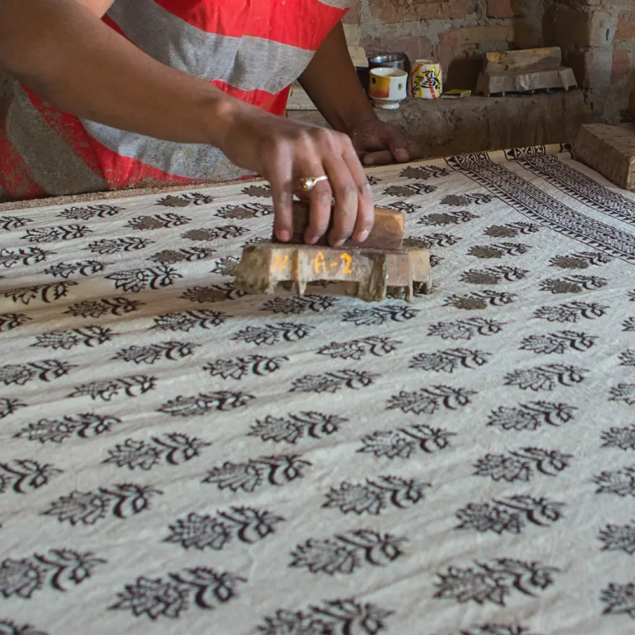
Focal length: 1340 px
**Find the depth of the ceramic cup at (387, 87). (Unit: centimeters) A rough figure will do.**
approx. 241cm

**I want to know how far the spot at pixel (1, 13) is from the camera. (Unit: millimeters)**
approx. 1607mm

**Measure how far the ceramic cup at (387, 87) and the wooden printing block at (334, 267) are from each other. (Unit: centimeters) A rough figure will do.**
approx. 93cm

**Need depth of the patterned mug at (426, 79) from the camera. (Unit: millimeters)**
approx. 2497mm

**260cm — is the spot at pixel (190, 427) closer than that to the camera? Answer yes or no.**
yes

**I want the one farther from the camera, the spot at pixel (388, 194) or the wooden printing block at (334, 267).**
the spot at pixel (388, 194)

